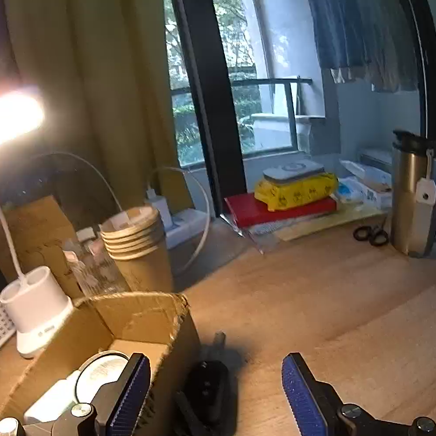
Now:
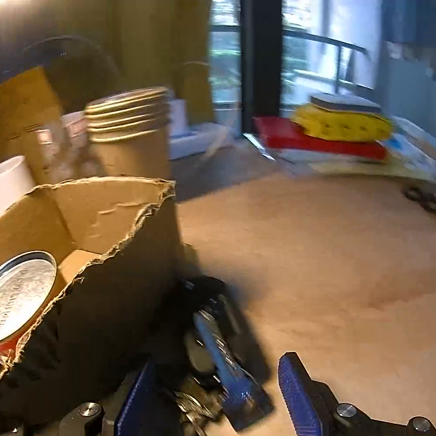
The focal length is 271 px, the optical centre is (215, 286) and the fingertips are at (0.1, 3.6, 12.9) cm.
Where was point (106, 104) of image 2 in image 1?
[118, 232]
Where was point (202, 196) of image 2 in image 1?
[197, 283]
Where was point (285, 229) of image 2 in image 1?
[265, 297]
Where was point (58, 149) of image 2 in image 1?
[84, 265]
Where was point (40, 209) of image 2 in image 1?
[86, 316]
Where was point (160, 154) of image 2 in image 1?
[165, 264]
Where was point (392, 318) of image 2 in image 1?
[347, 344]
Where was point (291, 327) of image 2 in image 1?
[277, 367]
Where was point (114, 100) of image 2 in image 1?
[124, 229]
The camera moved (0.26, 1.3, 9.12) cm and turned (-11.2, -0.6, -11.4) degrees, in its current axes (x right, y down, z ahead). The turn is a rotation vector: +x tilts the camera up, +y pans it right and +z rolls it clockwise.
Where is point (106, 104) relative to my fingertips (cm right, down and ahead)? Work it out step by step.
In image 1: (118, 232)
Lens distortion: too large to triangulate
Depth ≈ 16.0 cm
Right of the camera ≈ -8.3 cm
Down from the camera ≈ -13.9 cm
From the fingertips = (right, down, depth) − fingertips = (-8.3, -13.9, 16.0) − (0.1, 3.6, 12.9) = (-8.4, -17.5, 3.1) cm
Would closing now pinch that exact spot? no
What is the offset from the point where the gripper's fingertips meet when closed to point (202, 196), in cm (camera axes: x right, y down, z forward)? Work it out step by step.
In image 1: (197, 283)
Lens distortion: too large to triangulate
Depth ≈ 26.4 cm
Right of the camera ≈ -1.3 cm
Down from the camera ≈ -9.1 cm
From the fingertips = (right, down, depth) − fingertips = (-1.3, -9.1, 26.4) − (0.1, 3.6, 12.9) = (-1.4, -12.7, 13.5) cm
Would closing now pinch that exact spot? no
